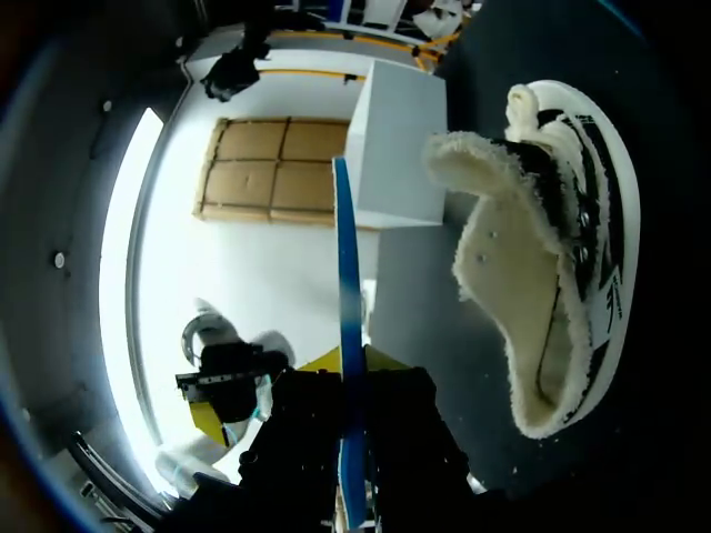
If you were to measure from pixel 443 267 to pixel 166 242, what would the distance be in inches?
74.98

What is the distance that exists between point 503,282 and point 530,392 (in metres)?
0.083

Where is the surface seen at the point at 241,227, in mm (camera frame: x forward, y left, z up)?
(1482, 782, 253)

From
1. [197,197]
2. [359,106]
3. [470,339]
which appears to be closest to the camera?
[470,339]

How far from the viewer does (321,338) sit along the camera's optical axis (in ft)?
5.058

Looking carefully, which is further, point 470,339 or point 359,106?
point 359,106

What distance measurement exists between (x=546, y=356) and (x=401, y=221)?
0.322 meters

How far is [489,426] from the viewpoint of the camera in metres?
0.178

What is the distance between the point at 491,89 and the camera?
207mm

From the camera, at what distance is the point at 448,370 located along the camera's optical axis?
0.949 ft

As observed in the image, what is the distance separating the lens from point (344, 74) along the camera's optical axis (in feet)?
3.598

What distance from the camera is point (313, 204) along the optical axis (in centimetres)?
144.3

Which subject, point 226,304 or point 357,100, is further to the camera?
point 357,100

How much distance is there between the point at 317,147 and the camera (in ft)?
4.765

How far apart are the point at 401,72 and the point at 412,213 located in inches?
10.41

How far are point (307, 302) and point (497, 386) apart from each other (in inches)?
56.13

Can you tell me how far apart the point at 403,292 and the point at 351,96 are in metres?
1.840

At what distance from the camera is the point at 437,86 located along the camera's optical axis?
322 millimetres

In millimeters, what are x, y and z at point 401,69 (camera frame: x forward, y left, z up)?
(308, -83, 347)

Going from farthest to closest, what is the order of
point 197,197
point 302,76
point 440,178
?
point 302,76
point 197,197
point 440,178

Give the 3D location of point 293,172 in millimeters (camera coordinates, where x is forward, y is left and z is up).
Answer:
(1433, 402, 598)

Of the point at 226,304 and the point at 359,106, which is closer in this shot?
the point at 359,106

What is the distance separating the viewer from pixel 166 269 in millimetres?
1371
